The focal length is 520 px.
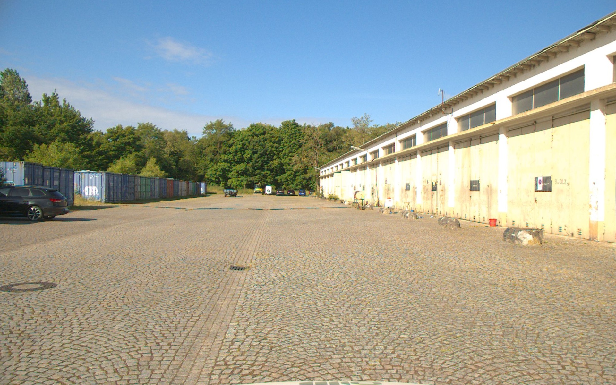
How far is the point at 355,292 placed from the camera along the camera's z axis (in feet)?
25.5

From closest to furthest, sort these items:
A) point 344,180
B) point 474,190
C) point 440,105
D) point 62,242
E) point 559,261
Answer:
1. point 559,261
2. point 62,242
3. point 474,190
4. point 440,105
5. point 344,180

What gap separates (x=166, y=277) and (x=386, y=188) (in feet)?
114

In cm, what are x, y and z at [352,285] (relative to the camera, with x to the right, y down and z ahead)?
(64, 147, 835)

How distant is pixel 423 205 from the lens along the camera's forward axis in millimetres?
31425

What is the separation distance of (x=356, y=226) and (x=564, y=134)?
7.97m

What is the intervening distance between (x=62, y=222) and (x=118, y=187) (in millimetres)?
26501

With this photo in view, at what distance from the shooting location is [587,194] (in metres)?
15.0

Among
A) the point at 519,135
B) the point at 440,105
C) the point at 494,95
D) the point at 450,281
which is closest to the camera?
the point at 450,281

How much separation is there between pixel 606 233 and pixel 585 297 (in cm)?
813

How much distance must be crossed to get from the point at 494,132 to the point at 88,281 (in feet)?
57.4

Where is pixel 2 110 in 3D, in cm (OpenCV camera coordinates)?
(-4049, -981, 6751)

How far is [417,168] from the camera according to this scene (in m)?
32.3

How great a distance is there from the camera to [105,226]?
21.5 meters

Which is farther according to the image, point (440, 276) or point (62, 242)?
point (62, 242)

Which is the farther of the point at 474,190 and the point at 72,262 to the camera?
the point at 474,190

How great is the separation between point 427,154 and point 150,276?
24124 millimetres

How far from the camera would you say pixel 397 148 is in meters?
37.9

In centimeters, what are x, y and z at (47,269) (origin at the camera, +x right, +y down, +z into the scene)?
(-487, 139, 949)

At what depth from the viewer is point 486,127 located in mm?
21717

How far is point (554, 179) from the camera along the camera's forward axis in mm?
16711

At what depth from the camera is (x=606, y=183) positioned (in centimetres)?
1412
